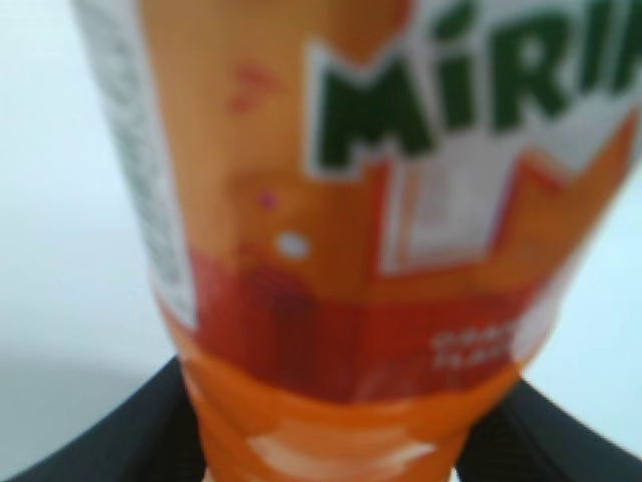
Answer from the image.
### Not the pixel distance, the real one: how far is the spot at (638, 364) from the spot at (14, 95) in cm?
33.4 centimeters

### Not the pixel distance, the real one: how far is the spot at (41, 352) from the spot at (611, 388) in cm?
19.0 centimeters

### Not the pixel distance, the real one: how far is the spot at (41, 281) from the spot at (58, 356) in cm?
3.8 centimeters

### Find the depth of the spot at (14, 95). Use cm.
29.0 centimeters

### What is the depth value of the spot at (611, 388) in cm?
16.5 centimeters

